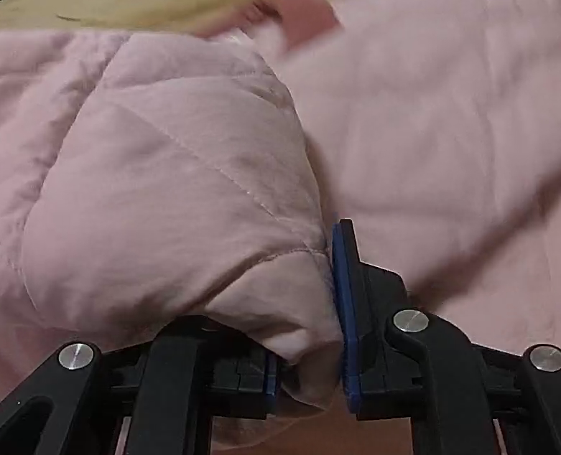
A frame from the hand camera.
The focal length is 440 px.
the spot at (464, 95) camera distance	0.191 metres
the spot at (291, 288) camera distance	0.082 metres
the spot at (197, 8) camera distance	0.500 metres
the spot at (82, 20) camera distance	0.638 metres
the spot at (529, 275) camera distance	0.178 metres
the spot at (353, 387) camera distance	0.071 metres
